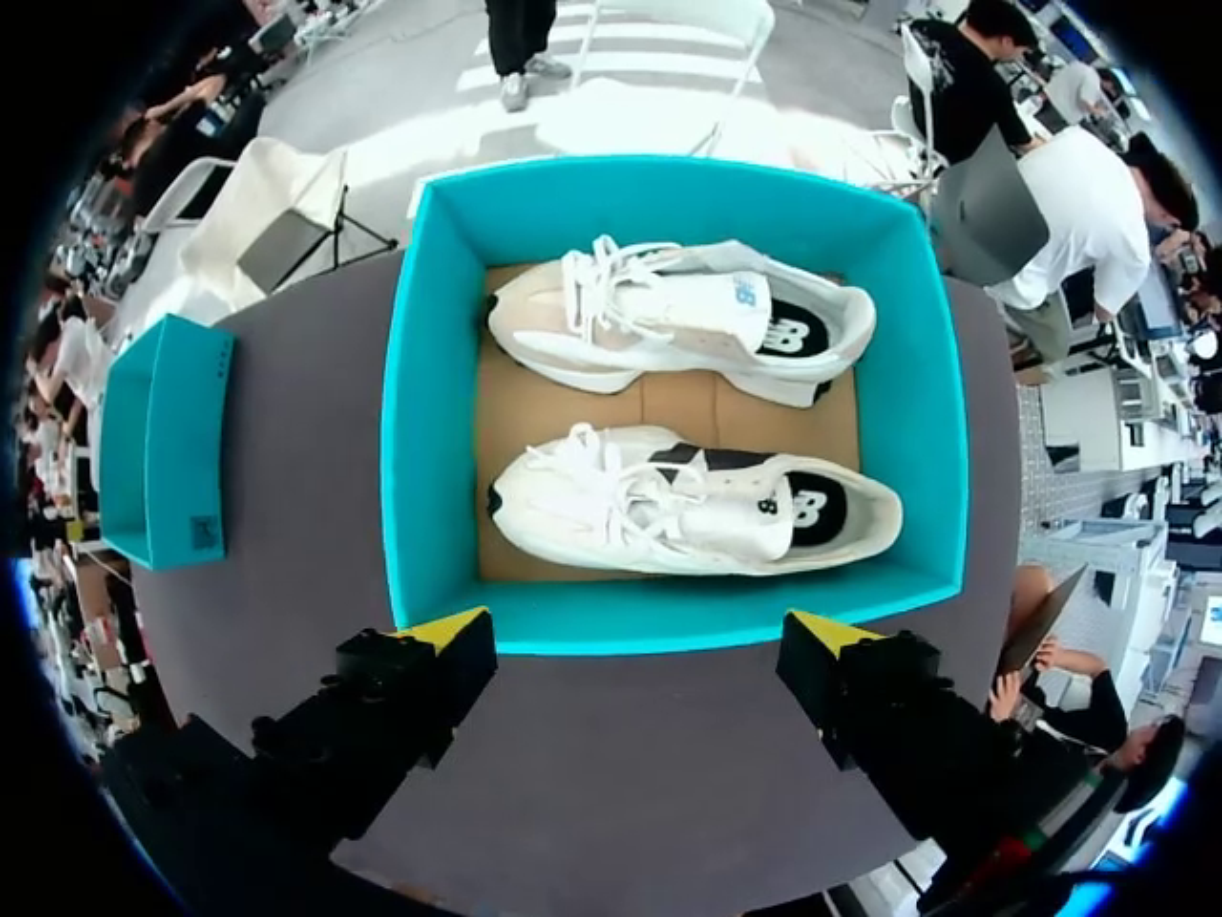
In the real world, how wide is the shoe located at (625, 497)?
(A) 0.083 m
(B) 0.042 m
A
